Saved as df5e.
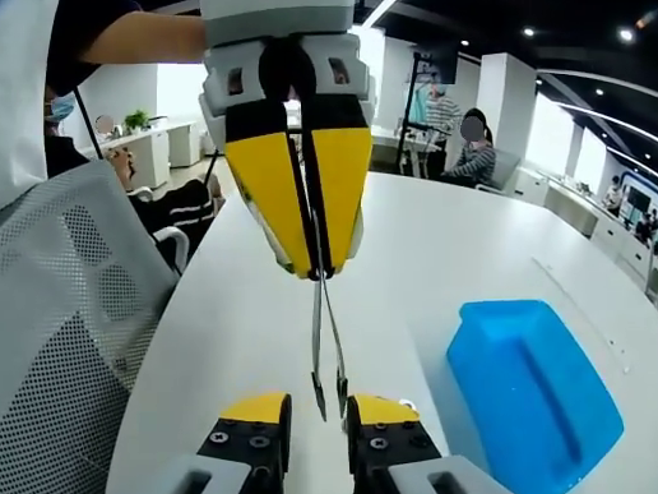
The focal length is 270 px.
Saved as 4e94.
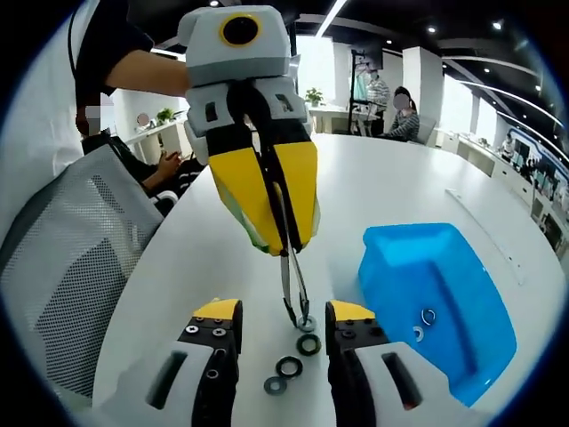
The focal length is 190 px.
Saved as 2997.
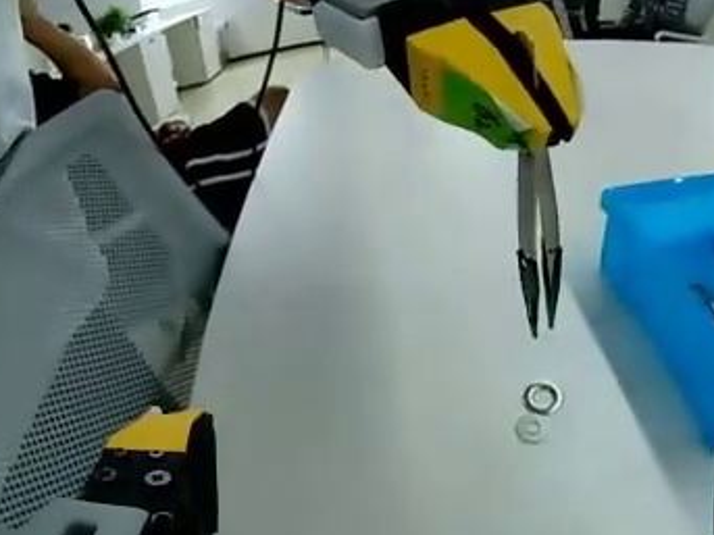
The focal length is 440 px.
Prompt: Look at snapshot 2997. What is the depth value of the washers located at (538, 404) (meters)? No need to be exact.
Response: 0.19

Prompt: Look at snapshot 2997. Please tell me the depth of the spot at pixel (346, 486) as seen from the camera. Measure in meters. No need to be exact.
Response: 0.18

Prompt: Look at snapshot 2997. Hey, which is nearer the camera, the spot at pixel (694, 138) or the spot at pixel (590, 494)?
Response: spot at pixel (590, 494)

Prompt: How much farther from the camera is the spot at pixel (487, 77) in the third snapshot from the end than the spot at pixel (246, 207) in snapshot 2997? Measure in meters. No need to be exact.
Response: 2.77

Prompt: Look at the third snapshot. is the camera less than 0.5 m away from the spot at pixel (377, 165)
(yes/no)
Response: yes

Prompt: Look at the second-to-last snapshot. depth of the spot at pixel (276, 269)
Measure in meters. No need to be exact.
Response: 0.18

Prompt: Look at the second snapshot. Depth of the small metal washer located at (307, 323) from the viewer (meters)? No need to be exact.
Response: 0.13

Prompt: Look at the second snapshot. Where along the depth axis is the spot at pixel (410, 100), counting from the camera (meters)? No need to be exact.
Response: 1.45

